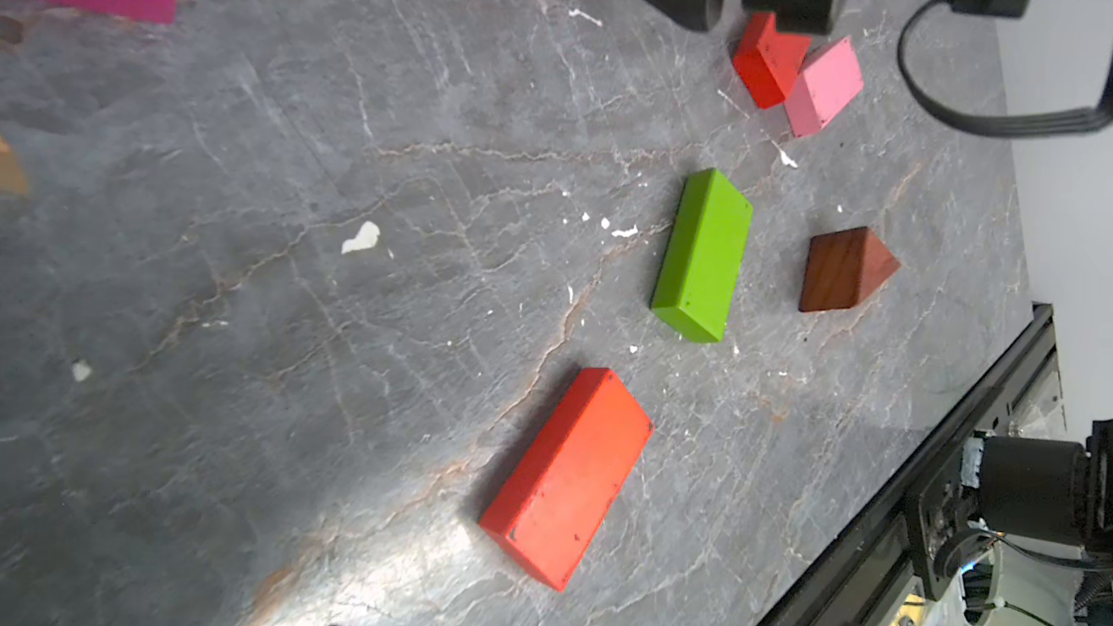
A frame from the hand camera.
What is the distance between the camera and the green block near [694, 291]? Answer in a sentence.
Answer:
The distance from the camera to the green block near [694, 291] is 21.6 centimetres.
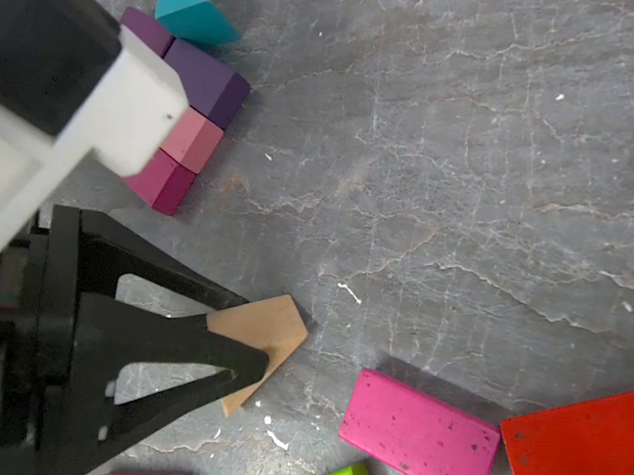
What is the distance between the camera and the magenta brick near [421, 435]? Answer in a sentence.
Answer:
The distance from the camera to the magenta brick near [421, 435] is 17.0 centimetres.
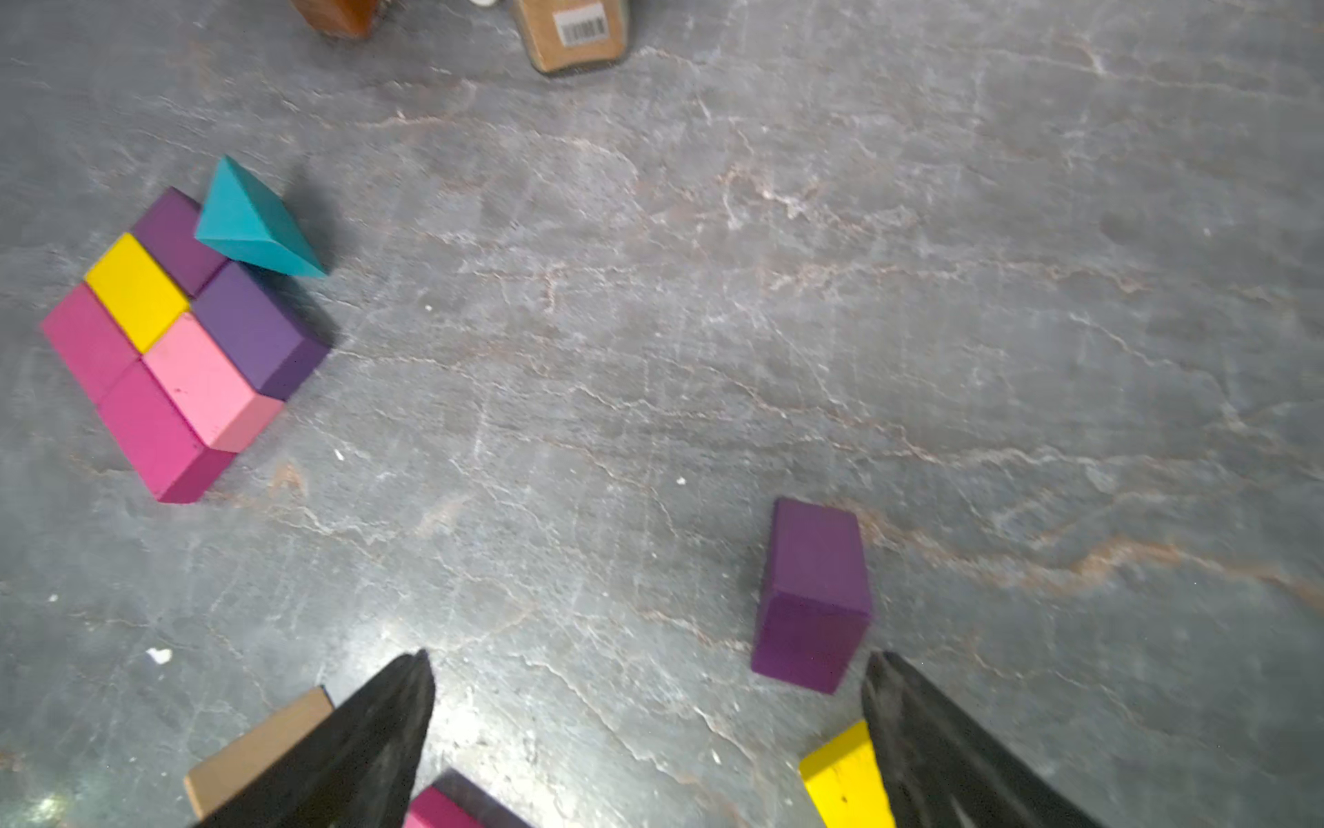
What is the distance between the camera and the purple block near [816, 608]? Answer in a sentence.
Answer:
The distance from the camera to the purple block near [816, 608] is 13.9 centimetres.
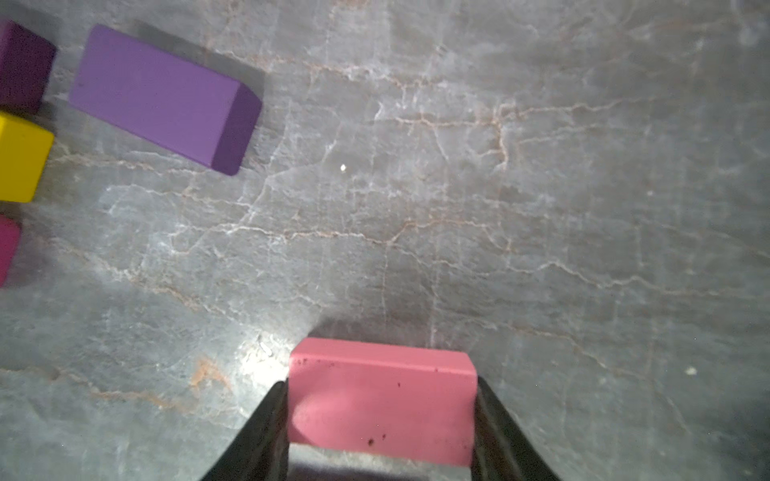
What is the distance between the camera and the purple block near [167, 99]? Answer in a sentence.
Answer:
The distance from the camera to the purple block near [167, 99] is 9.3 centimetres.
